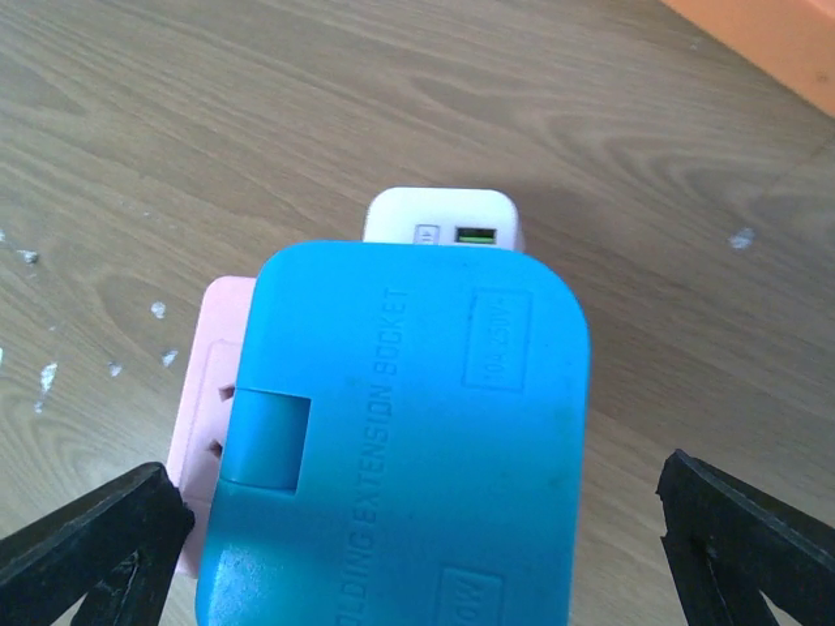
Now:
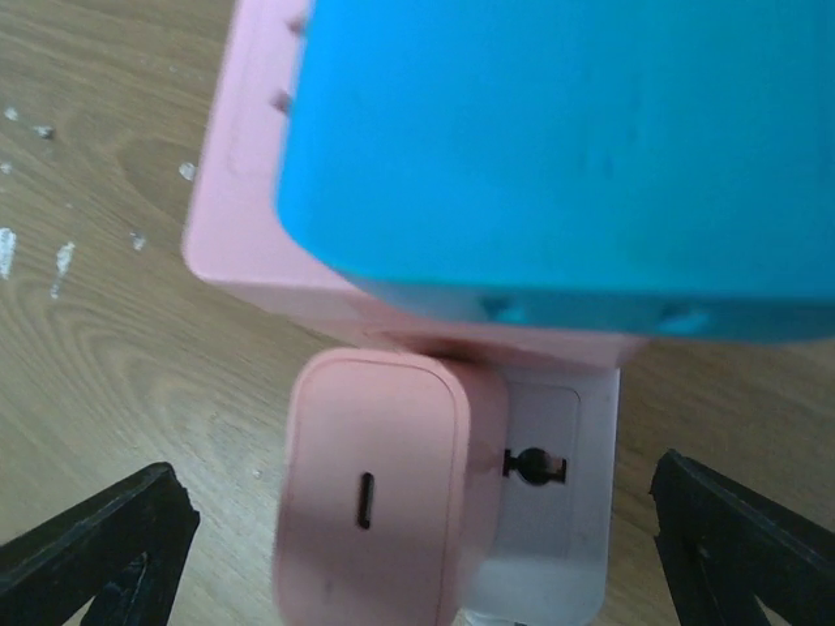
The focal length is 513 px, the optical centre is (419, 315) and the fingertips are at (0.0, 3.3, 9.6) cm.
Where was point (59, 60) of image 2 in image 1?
[44, 190]
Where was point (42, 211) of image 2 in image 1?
[27, 331]
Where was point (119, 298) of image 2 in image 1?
[97, 418]
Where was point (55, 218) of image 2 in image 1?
[39, 339]
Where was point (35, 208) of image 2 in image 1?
[21, 327]
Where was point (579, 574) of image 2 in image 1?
out of view
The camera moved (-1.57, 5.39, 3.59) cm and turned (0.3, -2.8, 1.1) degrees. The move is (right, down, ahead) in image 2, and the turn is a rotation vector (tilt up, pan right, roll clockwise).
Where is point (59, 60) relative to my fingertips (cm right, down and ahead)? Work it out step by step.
Match in image 1: (44, 190)
Lens distortion: small
Without the rotation = (44, 190) rotated by (-0.3, 2.8, -1.1) degrees = (79, 204)
Parallax in y = 204 - 60 = 144 px
Pixels from centre = 204 - 315 = -111 px
Depth = (focal length · move down - pixels from centre · move ahead) / parallax = (513 · 5.39 - (-111) · 3.59) / 144 = (2765.07 - (-398.49)) / 144 = 3163.56 / 144 = 22.0 cm
Right of the camera ≈ -15.7 cm
Down from the camera ≈ -11.1 cm
From the fingertips = (right, down, depth) - fingertips = (-15.7, -11.1, 22.0) - (0.0, 3.3, 9.6) = (-15.7, -14.4, 12.4) cm
Between the fingers? no
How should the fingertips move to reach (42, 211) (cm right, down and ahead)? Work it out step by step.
Match in image 1: (27, 331)
Lens distortion: small
Without the rotation = (27, 331) rotated by (-0.3, 2.8, -1.1) degrees = (66, 340)
Parallax in y = 340 - 211 = 129 px
Pixels from centre = 340 - 315 = 25 px
Depth = (focal length · move down - pixels from centre · move ahead) / parallax = (513 · 5.39 - 25 · 3.59) / 129 = (2765.07 - 89.75) / 129 = 2675.32 / 129 = 20.7 cm
Right of the camera ≈ -15.4 cm
Down from the camera ≈ -4.3 cm
From the fingertips = (right, down, depth) - fingertips = (-15.4, -4.3, 20.7) - (0.0, 3.3, 9.6) = (-15.4, -7.6, 11.1) cm
Between the fingers? no
